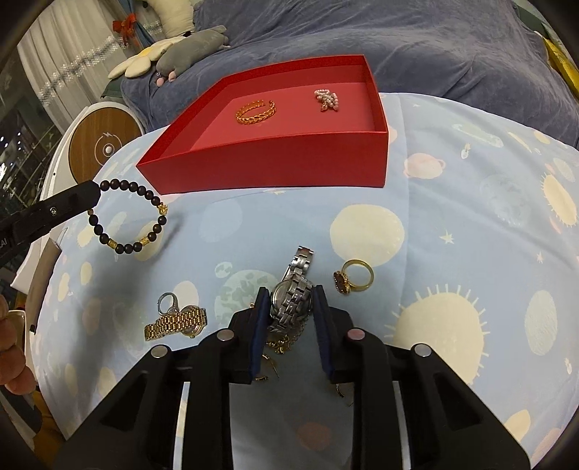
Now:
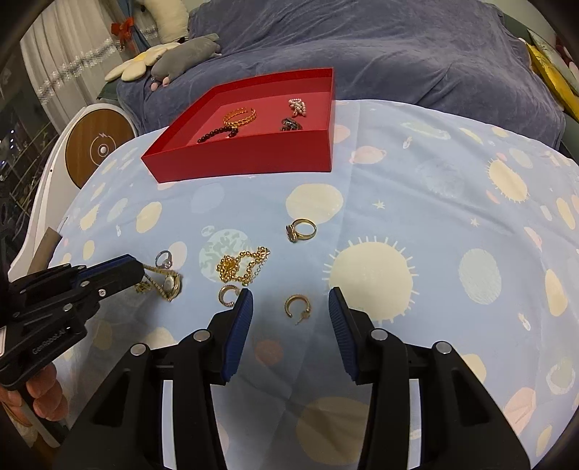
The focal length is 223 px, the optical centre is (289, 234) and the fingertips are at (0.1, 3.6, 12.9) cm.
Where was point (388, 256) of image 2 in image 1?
[461, 313]
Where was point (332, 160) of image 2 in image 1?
[386, 172]
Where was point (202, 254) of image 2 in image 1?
[218, 303]
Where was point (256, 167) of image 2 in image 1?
[283, 179]
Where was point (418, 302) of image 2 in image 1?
[486, 365]
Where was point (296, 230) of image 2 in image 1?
[348, 279]
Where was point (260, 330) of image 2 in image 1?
[303, 411]
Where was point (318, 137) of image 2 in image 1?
[371, 140]
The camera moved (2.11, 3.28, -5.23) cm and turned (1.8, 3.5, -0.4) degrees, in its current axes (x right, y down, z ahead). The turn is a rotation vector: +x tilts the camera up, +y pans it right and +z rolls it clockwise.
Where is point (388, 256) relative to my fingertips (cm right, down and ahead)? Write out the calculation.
Match in image 1: (461, 313)
Lens distortion: too large to triangulate
Depth ~ 15.3 cm
Right of the camera ~ 7.3 cm
Down from the camera ~ 1.6 cm
Offset = (right, down, depth) - fingertips = (7.3, 1.6, 15.3) - (0.1, 3.6, 12.9) = (7.2, -2.0, 2.4) cm
Between the fingers? no
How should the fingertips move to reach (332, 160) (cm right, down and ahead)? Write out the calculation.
Match in image 1: (386, 172)
Lens distortion: too large to triangulate
Depth ~ 21.0 cm
Right of the camera ~ 4.2 cm
Down from the camera ~ -7.4 cm
Offset = (right, down, depth) - fingertips = (4.2, -7.4, 21.0) - (0.1, 3.6, 12.9) = (4.1, -11.0, 8.1) cm
Between the fingers? no
